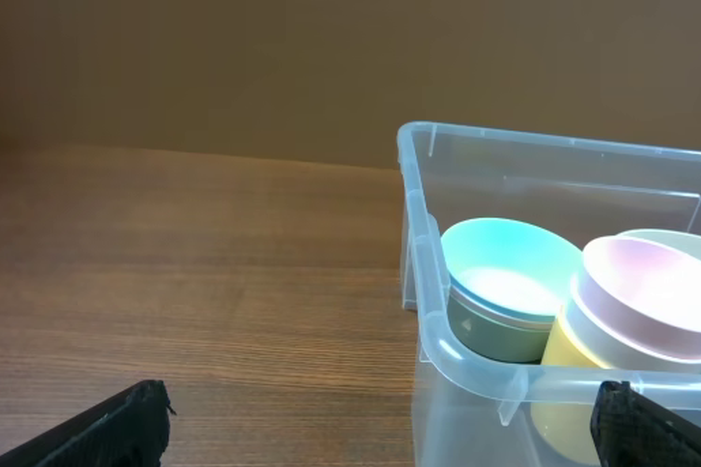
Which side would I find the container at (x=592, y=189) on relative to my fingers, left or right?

right

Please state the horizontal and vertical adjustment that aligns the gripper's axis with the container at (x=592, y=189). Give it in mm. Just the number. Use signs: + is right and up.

191, -58

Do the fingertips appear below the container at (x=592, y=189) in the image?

yes

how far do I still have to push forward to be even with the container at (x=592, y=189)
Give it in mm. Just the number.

313

